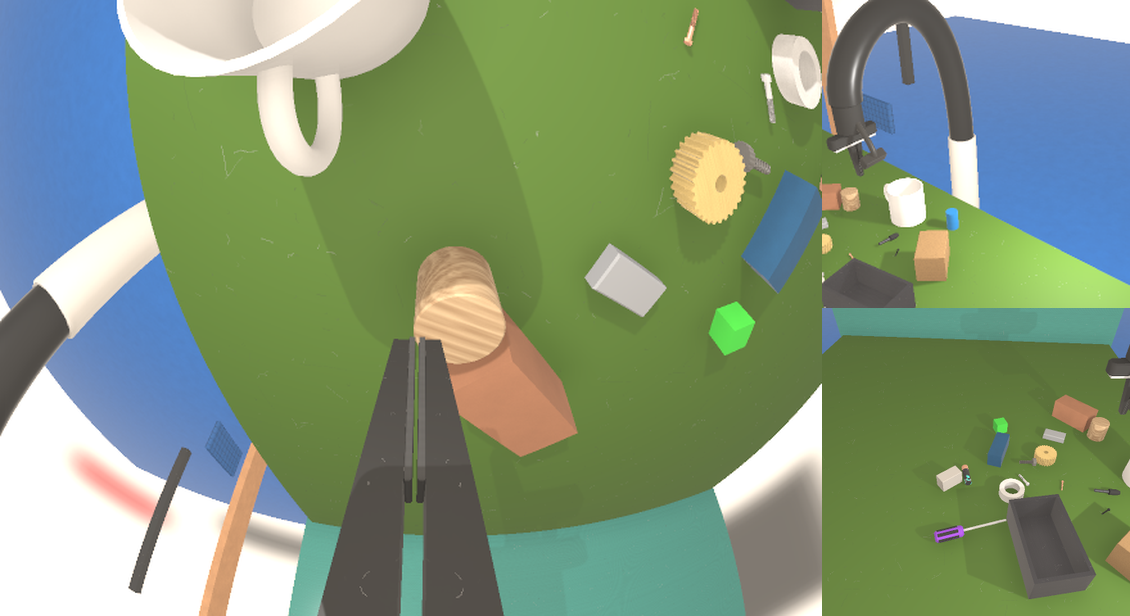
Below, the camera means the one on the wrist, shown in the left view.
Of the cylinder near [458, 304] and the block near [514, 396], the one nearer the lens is the cylinder.
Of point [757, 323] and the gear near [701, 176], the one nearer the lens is the gear near [701, 176].
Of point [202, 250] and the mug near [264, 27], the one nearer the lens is the mug near [264, 27].
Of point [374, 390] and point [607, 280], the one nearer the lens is point [607, 280].
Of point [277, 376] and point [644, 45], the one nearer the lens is point [644, 45].
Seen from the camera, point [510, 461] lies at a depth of three hundred twenty-one millimetres.
